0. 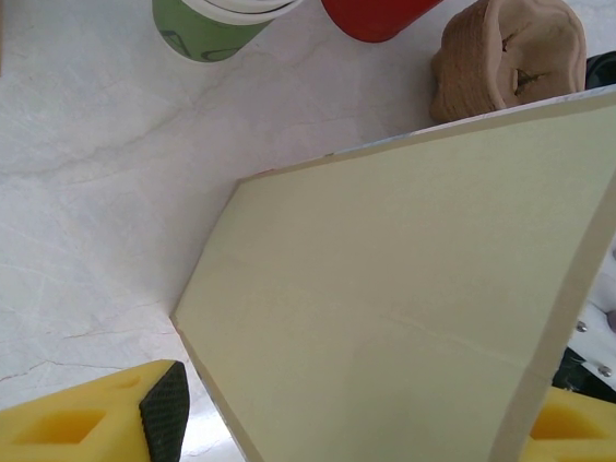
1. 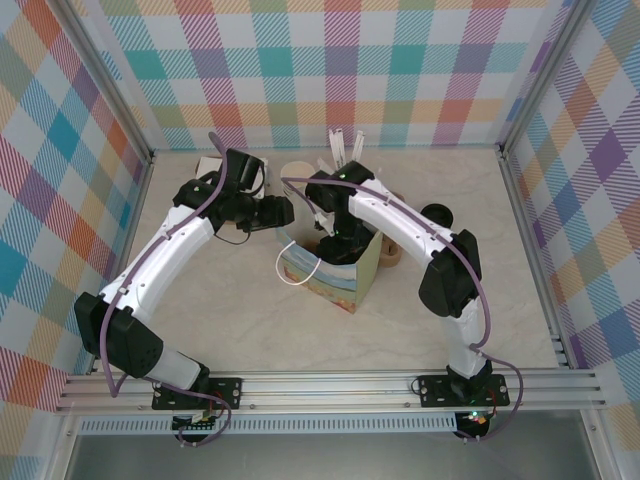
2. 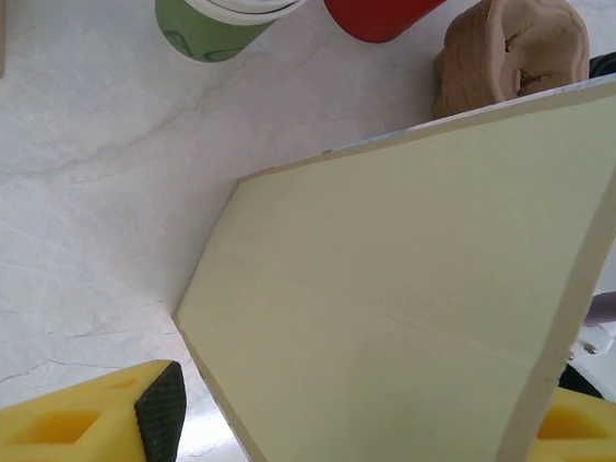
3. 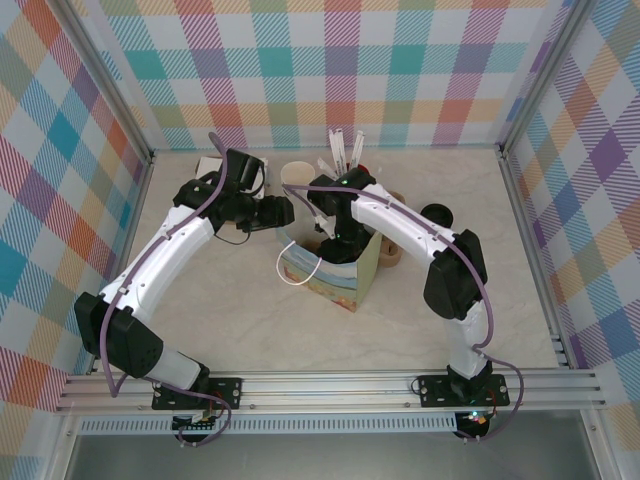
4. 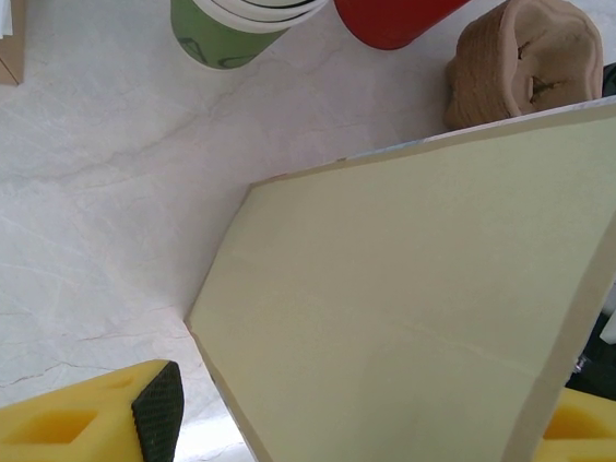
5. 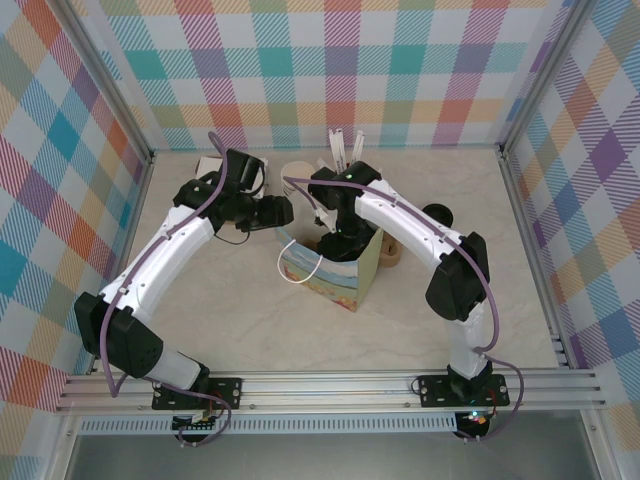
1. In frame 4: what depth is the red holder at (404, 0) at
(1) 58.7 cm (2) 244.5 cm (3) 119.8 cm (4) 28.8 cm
(4)
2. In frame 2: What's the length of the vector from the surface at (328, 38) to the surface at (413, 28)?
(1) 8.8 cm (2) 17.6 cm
(1)
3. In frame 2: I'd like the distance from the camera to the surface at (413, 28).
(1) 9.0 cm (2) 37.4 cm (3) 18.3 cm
(2)
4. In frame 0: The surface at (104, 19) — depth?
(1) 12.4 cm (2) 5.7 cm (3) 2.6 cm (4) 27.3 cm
(4)
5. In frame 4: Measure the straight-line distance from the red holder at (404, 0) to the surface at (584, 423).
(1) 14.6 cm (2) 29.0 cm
(2)
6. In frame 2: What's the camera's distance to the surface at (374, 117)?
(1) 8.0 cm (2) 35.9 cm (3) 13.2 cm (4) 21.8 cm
(2)
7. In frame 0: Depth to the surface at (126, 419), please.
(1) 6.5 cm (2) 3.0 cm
(1)
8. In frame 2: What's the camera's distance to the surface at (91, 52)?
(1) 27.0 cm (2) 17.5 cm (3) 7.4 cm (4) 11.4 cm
(1)
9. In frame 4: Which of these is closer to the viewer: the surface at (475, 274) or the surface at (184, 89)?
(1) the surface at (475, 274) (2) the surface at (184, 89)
(1)
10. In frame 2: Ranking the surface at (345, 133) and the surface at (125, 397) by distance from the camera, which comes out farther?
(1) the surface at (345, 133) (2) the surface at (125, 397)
(1)
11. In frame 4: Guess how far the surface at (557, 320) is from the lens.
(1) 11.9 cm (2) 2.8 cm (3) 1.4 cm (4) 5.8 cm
(4)
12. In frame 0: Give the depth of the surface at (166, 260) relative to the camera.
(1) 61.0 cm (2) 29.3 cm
(2)
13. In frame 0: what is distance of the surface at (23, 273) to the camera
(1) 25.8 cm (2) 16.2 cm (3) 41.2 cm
(1)
